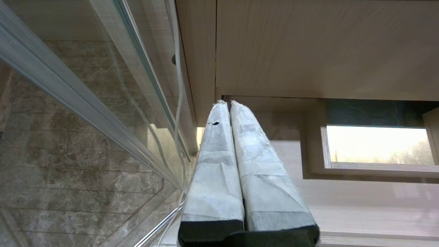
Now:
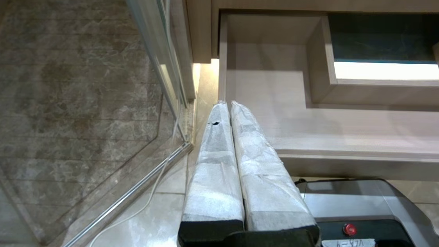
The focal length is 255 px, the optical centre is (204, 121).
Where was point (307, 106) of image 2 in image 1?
[304, 176]
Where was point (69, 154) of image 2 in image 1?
[79, 206]
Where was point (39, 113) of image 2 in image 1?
[50, 164]
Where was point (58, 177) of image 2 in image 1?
[69, 229]
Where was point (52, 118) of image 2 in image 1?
[62, 169]
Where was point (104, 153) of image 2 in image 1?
[113, 205]
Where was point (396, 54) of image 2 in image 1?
[389, 122]
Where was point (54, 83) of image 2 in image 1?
[64, 133]
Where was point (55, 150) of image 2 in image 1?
[66, 202]
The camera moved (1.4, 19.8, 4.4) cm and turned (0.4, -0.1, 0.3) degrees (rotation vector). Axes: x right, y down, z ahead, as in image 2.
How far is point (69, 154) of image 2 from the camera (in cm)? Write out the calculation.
In image 1: (79, 206)
Lens distortion: small
Without the rotation = (79, 206) rotated by (-0.4, 0.1, -0.3) degrees = (80, 209)
Disparity in y = 209 - 154 = 55 px
Pixels from centre = 209 - 121 = 88 px
Depth = (focal length * move down - pixels from centre * move ahead) / disparity = (255 * 19.8 - 88 * 4.4) / 55 = (5049 - 387.2) / 55 = 4661.8 / 55 = 84.8 cm
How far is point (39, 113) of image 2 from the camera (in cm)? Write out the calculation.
In image 1: (50, 164)
Lens distortion: small
Without the rotation = (50, 164) rotated by (-0.4, 0.1, -0.3) degrees = (51, 167)
Disparity in y = 167 - 113 = 54 px
Pixels from centre = 167 - 121 = 46 px
Depth = (focal length * move down - pixels from centre * move ahead) / disparity = (255 * 19.8 - 46 * 4.4) / 54 = (5049 - 202.4) / 54 = 4846.6 / 54 = 89.8 cm
